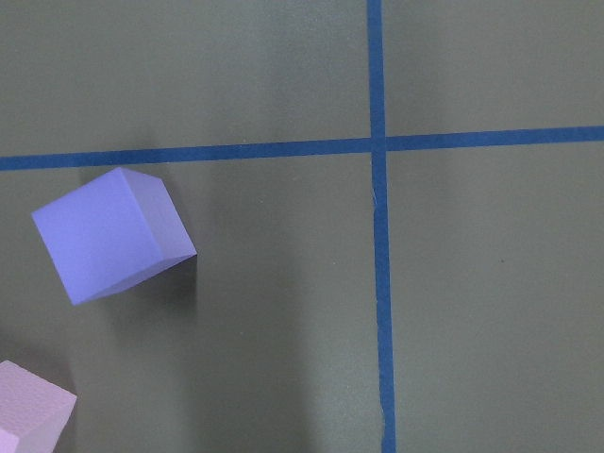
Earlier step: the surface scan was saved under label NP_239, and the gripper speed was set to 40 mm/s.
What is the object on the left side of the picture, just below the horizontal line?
It is a purple cube-shaped block.
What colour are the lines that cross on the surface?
Dark blue
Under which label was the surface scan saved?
NP_239
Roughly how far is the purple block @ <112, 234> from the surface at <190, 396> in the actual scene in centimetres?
My estimate is 13.8cm.
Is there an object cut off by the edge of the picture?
Yes, an object in the bottom-left corner is cut off by the edge.
